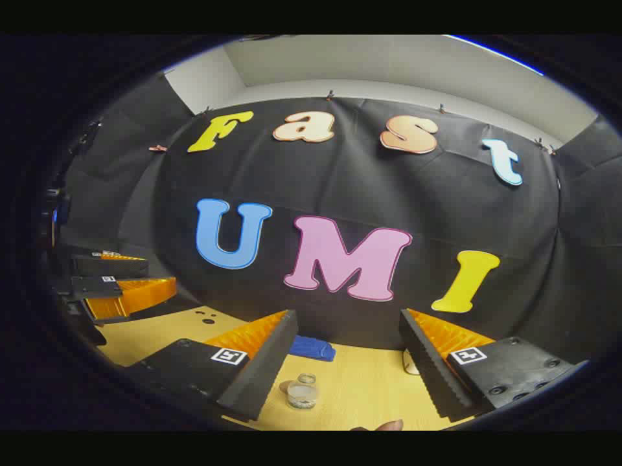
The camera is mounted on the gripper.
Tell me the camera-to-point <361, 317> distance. Roughly 675 mm.
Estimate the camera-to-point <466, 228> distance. Close to 588 mm.
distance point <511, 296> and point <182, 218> Somewhere around 1461 mm.
